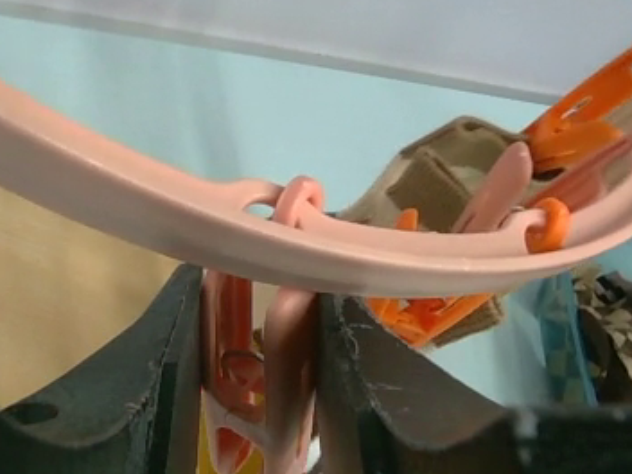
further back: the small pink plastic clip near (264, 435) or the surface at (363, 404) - the small pink plastic clip near (264, 435)
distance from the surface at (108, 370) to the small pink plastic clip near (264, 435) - 47 mm
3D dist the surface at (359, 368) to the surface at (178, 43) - 655 mm
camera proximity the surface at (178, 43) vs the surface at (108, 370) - the surface at (108, 370)
